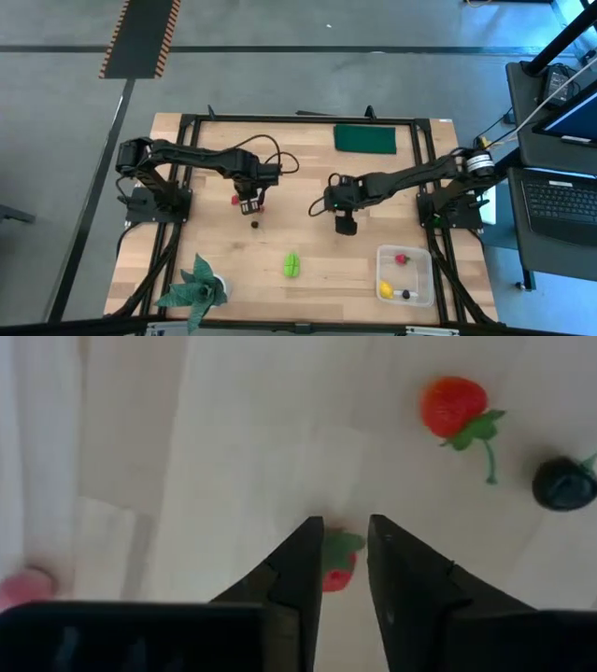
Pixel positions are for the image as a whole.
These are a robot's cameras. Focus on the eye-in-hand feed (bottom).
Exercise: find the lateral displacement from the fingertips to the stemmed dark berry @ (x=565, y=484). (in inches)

3.9 in right

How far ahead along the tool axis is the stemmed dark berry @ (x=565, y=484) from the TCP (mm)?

46 mm

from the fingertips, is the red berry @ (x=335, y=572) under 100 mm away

Yes

